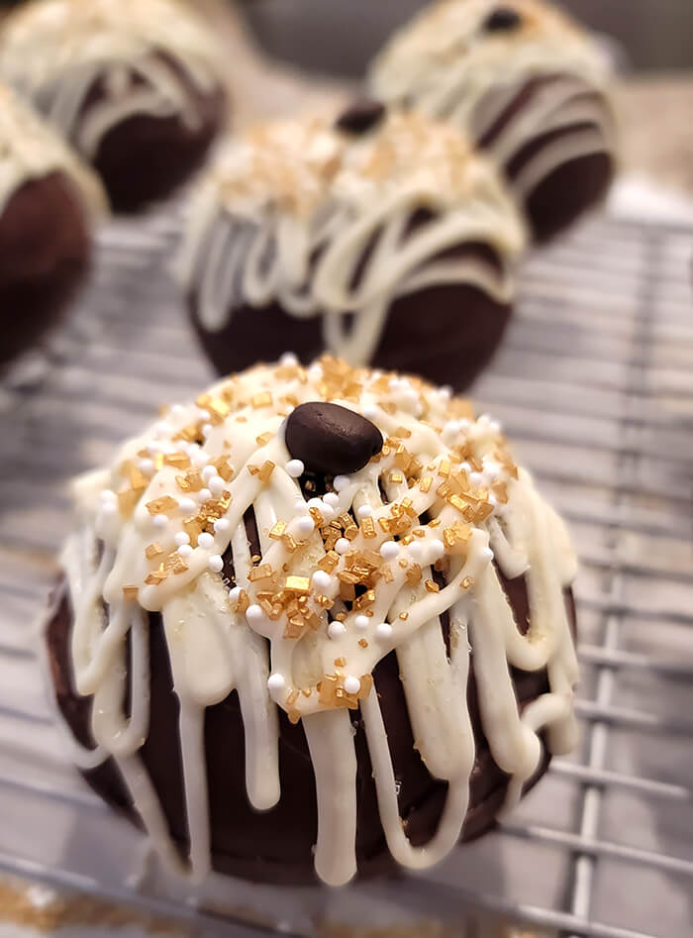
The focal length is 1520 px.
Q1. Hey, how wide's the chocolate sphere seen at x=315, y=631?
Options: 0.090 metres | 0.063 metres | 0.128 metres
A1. 0.063 metres

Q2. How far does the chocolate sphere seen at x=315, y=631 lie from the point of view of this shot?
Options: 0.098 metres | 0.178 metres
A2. 0.178 metres

